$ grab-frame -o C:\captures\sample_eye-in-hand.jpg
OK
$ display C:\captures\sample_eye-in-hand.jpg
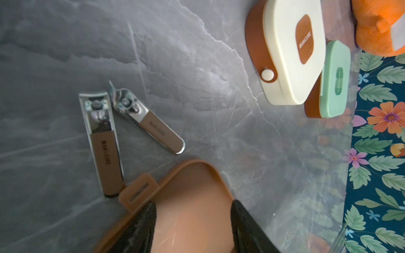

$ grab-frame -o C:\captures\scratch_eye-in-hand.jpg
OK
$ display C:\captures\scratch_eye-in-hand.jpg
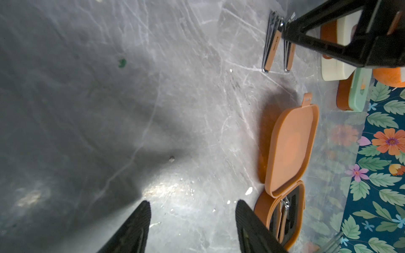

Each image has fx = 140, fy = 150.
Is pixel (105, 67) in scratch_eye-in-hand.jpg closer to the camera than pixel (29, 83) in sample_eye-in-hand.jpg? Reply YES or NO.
NO
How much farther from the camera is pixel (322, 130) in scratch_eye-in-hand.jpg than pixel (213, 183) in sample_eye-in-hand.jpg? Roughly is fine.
169 millimeters
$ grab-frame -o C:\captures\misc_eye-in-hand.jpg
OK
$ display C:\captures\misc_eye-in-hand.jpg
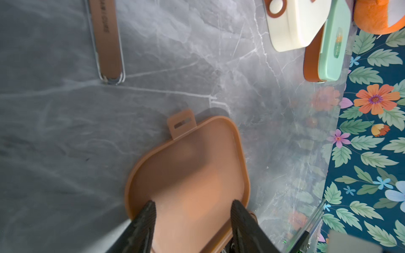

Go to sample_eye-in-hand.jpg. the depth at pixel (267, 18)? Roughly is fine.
117 millimeters
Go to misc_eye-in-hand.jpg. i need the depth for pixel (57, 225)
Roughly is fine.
72 millimeters
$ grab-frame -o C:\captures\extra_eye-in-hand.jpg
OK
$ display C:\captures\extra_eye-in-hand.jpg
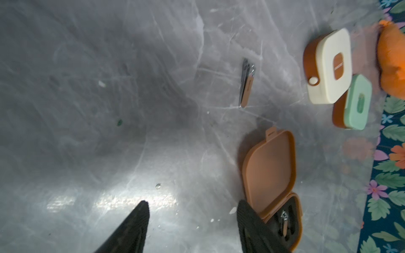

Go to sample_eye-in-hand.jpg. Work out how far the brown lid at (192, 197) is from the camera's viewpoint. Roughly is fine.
111 millimeters
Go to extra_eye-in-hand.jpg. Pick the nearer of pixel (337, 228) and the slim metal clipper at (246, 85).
the slim metal clipper at (246, 85)
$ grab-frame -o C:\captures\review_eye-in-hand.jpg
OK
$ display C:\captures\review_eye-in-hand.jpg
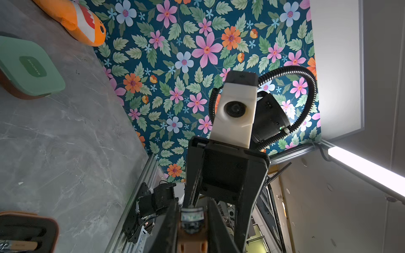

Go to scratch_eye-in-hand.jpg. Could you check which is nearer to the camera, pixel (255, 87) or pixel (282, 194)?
pixel (255, 87)
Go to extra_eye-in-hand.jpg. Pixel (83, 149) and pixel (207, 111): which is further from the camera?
pixel (207, 111)
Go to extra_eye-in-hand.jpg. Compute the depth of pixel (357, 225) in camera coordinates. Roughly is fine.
479 millimeters
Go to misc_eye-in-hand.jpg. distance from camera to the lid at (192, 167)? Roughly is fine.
114 millimeters
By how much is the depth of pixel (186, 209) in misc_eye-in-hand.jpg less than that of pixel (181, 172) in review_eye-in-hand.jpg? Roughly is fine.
744 millimeters
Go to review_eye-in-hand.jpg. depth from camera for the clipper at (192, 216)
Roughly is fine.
75 millimeters
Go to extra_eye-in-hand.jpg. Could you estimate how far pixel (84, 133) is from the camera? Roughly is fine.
116 millimeters
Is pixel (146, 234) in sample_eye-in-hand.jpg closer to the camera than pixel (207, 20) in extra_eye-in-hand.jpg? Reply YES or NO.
YES
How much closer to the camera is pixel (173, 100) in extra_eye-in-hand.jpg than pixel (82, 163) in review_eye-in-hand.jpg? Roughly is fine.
223 millimeters
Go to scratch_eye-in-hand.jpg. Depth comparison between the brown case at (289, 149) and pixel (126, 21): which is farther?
the brown case at (289, 149)
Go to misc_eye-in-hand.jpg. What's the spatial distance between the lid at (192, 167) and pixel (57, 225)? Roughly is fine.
82 millimeters
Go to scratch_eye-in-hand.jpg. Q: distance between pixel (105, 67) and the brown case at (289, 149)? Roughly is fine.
209 millimeters
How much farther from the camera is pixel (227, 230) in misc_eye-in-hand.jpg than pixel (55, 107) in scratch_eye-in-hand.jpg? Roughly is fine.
73 millimeters
